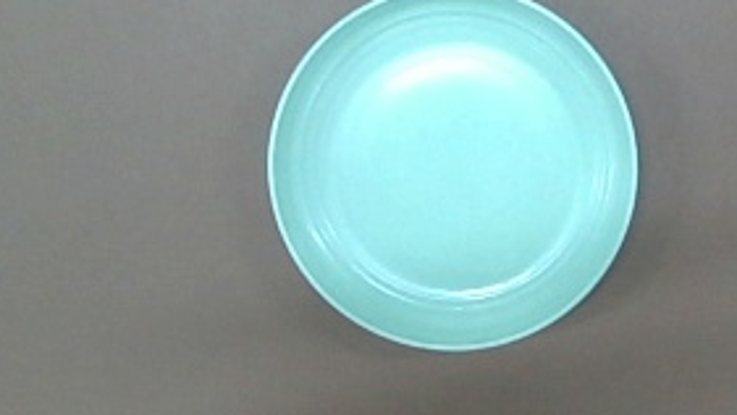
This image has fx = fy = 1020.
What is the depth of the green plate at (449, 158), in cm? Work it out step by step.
Actual span ≈ 19.7 cm
Edges: (268, 168), (636, 168)
Span in pixels = 636 - 268 = 368 px
Depth = focal length * actual span / span in pixels = 1020 * 19.7 / 368 = 54.6 cm
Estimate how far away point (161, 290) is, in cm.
57.6
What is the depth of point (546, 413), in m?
0.59
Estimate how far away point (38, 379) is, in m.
0.58
